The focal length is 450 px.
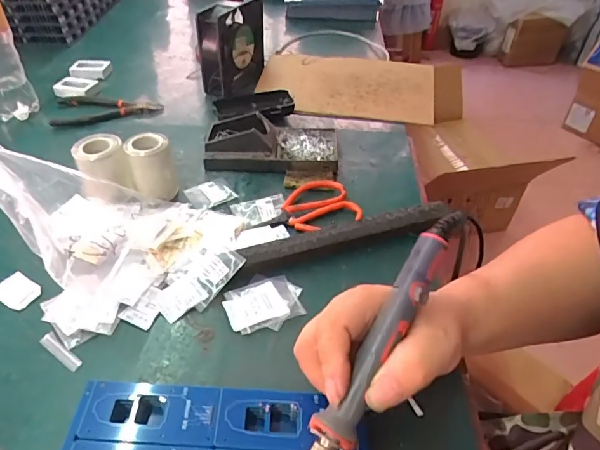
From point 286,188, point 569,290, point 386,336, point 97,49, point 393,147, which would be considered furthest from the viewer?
point 97,49

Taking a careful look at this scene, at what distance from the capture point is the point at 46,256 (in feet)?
1.11

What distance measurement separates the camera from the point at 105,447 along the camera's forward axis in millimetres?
277

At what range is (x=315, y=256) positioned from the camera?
16.72 inches

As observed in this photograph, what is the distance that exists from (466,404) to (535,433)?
0.603 ft

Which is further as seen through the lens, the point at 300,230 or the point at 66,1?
the point at 66,1

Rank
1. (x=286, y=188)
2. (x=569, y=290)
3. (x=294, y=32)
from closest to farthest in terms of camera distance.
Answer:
(x=569, y=290), (x=286, y=188), (x=294, y=32)

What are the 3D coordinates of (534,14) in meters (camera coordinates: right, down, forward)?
(1.050, -0.950, 2.133)

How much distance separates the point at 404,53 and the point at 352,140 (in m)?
1.95

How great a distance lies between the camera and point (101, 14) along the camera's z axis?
97.8 centimetres

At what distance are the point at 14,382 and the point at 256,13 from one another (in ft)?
2.00

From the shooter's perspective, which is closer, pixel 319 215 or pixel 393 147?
pixel 319 215

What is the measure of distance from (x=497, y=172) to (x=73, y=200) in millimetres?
1201

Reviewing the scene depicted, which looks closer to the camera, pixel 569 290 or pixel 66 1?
pixel 569 290

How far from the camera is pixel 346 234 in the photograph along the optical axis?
0.43m

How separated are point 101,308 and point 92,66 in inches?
20.49

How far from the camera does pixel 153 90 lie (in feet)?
2.30

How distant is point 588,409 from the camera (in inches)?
11.82

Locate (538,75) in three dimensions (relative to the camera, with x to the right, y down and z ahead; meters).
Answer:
(1.183, -0.751, 2.365)

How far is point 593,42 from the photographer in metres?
2.35

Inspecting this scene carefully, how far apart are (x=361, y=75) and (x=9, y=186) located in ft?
1.69

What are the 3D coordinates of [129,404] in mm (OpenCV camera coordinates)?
(-118, 124, 298)

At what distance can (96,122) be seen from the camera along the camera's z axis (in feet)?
1.96
